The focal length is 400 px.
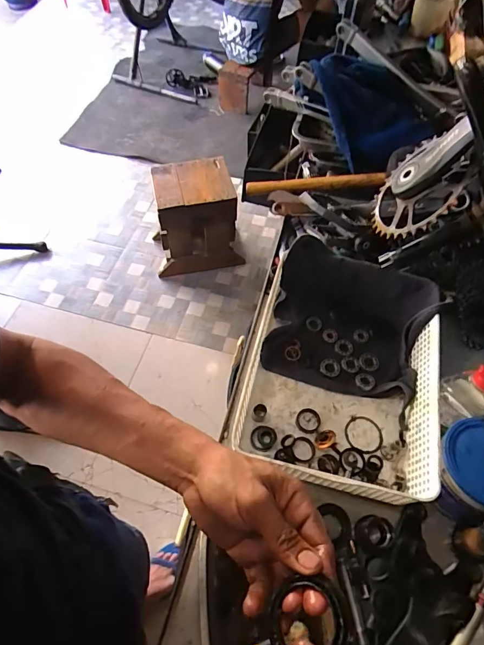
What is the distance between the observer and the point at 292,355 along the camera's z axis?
631mm

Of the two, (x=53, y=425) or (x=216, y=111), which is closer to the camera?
(x=53, y=425)

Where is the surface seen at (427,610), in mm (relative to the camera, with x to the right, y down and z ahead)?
(204, 319, 463)

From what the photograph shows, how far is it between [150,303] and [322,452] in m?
1.259

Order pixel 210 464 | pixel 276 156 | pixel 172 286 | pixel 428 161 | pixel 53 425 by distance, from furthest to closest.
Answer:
1. pixel 172 286
2. pixel 276 156
3. pixel 428 161
4. pixel 53 425
5. pixel 210 464

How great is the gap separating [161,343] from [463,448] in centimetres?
125.9

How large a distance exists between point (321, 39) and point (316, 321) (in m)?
1.353

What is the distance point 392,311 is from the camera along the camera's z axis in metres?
0.657

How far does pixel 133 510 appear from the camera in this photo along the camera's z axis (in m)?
1.285

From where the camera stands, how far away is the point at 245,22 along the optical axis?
208.1 centimetres

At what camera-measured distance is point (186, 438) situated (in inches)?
14.09

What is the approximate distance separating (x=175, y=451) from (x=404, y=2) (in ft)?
4.980

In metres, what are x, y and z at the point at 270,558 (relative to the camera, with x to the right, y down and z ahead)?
(0.023, 0.195, 0.339)

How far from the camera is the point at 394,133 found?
2.478ft

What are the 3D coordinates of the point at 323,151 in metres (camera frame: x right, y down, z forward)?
(0.169, -0.355, 0.837)

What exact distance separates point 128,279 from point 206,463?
59.77 inches

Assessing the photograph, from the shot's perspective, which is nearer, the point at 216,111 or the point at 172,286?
the point at 172,286

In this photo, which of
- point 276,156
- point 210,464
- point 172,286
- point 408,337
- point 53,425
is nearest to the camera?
point 210,464

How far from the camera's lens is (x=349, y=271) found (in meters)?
0.649

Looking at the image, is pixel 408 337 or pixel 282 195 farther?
pixel 282 195

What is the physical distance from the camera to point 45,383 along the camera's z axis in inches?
15.07

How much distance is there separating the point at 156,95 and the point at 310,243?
237.2 cm

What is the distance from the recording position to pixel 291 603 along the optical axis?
28.4 centimetres
